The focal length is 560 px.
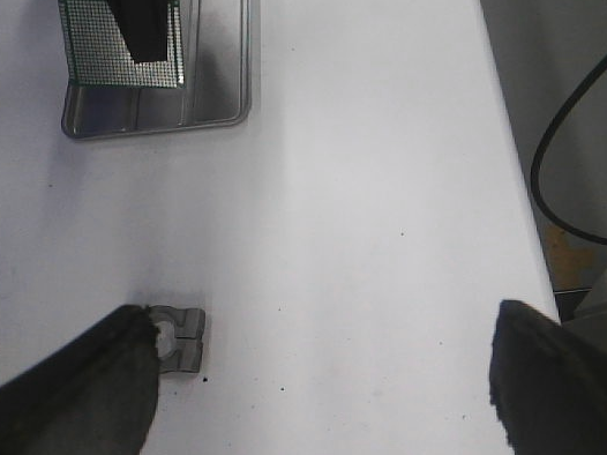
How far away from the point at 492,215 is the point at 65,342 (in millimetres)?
284

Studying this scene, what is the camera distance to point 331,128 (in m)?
0.403

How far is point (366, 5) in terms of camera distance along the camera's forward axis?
0.444 metres

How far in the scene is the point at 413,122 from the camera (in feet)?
1.295

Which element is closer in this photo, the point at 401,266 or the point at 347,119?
the point at 401,266

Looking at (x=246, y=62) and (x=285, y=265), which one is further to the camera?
(x=246, y=62)

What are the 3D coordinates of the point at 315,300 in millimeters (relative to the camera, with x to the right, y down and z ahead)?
(8, 46, 355)

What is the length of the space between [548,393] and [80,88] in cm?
43.8

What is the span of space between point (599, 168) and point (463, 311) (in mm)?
977

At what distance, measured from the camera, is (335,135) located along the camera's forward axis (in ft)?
1.313

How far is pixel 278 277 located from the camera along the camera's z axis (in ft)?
1.196

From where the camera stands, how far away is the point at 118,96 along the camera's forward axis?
0.439 m

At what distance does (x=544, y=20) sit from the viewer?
1.305 metres

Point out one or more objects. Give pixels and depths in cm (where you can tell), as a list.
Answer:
- black cable (540, 155)
- tray (218, 76): 43.3 cm
- board (102, 43): 44.1 cm

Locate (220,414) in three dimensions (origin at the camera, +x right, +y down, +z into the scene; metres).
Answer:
(-0.048, 0.109, 0.336)

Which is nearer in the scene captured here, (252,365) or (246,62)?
(252,365)

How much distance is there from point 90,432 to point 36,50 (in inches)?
18.46

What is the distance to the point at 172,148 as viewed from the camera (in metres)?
0.416
